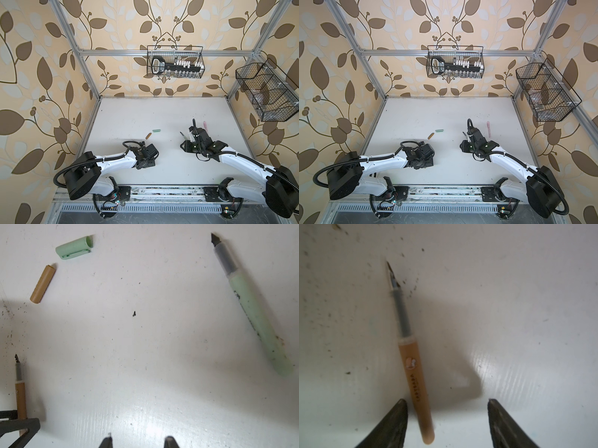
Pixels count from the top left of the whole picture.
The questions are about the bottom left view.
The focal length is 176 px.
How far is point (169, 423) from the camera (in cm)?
17.2
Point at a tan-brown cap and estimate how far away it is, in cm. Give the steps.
Pixel: (43, 288)
Edges: (33, 302), (52, 265)
Apparent size = sqrt((52 - 33)^2 + (302 - 265)^2) = 42 px
True size ≈ 5.9 cm
Depth = focal length * true size / apparent size = 176 * 5.9 / 42 = 24.7 cm
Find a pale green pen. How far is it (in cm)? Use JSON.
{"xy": [258, 314], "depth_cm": 13.6}
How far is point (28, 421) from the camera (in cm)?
23.3
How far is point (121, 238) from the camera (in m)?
0.205
